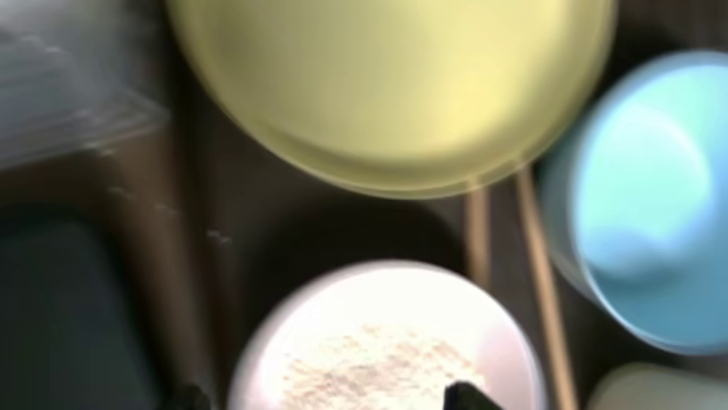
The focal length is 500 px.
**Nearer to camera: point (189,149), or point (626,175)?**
Point (189,149).

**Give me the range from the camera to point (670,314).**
0.24 m.

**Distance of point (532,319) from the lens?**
0.25 m.

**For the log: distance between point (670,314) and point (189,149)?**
0.23 m.

